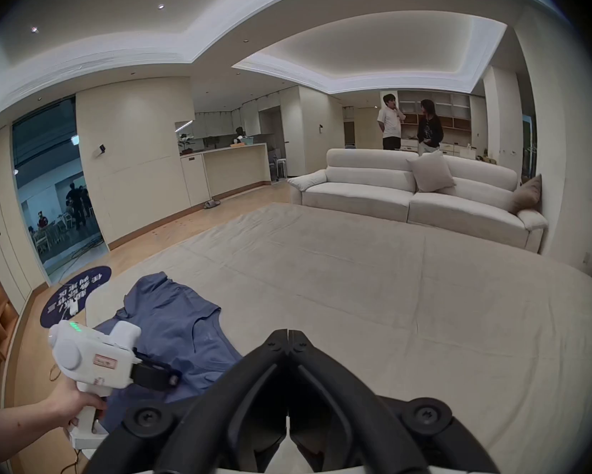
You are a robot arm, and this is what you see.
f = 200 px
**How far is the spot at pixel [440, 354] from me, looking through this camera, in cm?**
26.2 centimeters or so.

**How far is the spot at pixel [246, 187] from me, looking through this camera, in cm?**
422.3 centimeters or so.

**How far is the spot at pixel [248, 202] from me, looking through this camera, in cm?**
331.7 centimeters or so.

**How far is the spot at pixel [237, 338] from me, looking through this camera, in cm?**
35.4 centimeters or so.

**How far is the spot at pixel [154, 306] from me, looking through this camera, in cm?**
42.9 centimeters or so.

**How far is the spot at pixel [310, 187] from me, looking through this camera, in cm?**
225.5 centimeters or so.

